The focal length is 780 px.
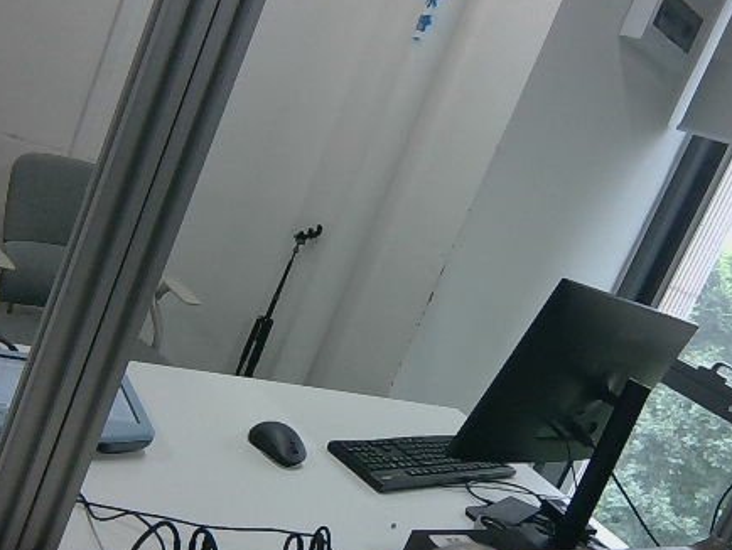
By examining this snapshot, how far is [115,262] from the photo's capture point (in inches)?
21.72

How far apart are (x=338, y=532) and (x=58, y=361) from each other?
2.100 ft

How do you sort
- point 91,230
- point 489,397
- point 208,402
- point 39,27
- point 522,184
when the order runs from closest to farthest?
1. point 91,230
2. point 489,397
3. point 208,402
4. point 39,27
5. point 522,184

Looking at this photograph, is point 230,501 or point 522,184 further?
point 522,184

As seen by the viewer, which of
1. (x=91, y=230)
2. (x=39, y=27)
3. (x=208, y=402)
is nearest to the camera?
(x=91, y=230)

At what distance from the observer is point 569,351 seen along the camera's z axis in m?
1.172

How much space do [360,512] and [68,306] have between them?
0.740m

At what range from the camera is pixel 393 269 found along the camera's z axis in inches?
106.39

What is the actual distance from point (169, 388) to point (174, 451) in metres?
0.232

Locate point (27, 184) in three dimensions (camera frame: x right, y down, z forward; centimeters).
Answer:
(-93.5, -24.9, 224.8)

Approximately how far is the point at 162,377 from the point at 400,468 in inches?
17.54

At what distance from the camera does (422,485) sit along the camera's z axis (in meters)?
1.365

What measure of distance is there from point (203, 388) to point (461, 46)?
5.732 feet

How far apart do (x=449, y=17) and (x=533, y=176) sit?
0.639 metres

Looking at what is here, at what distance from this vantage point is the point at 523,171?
260.3 cm

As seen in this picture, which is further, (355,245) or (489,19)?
(355,245)

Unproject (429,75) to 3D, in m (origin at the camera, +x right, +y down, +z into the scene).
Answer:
(0.225, -0.707, 2.803)

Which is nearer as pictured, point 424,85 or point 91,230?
point 91,230

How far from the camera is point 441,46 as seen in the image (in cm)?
278.2

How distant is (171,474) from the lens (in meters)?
1.067

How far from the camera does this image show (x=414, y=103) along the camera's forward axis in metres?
2.822

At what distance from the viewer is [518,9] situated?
2.560 m

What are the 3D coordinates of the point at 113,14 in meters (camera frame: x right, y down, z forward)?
(-0.761, -0.788, 2.462)
